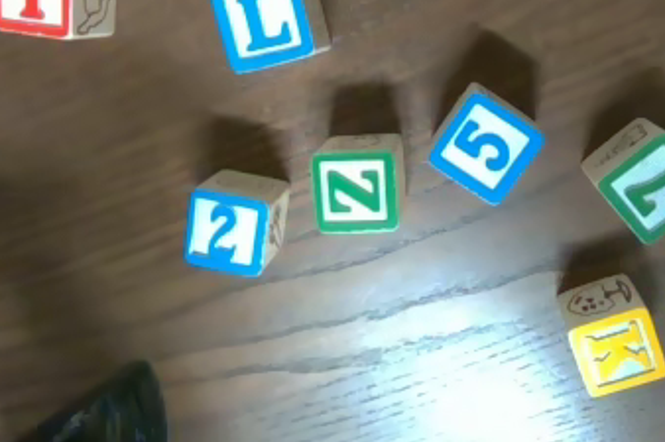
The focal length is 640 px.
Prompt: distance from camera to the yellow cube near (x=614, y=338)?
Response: around 23.1 centimeters

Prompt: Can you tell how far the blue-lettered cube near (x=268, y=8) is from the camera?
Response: around 21.3 centimeters

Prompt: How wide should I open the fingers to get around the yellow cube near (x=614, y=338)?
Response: around 2.9 centimeters

